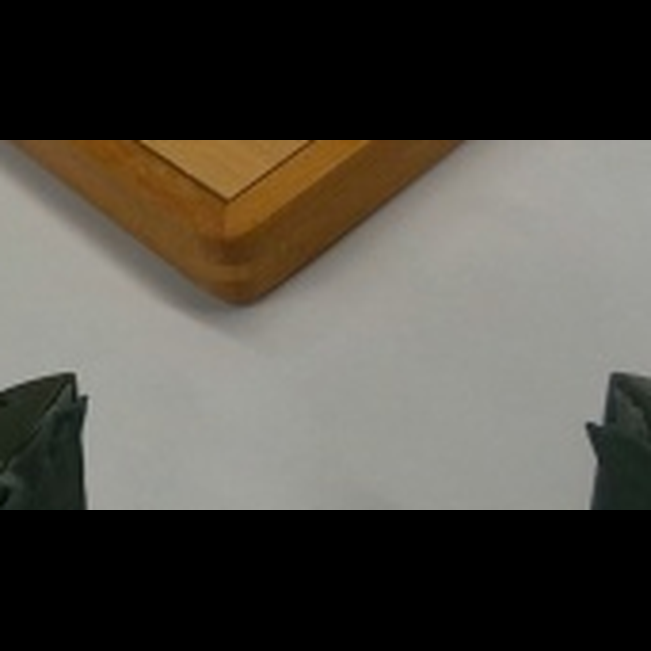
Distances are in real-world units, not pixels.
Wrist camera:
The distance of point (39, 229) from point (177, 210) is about 4.9 cm.
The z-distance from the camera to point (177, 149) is 16.9 cm.
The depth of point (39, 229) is 19.2 cm.
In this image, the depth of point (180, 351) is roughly 16.5 cm.
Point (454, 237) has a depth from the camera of 17.7 cm.
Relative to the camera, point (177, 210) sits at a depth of 16.1 cm.
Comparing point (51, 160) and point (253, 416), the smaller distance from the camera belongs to point (253, 416).
